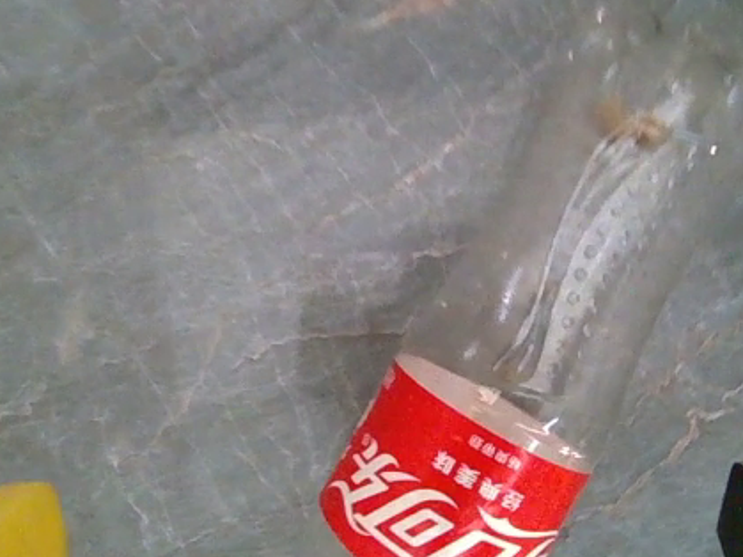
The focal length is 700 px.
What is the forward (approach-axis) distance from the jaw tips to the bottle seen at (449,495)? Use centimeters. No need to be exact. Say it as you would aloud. Six centimetres.
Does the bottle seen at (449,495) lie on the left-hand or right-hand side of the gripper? Right.
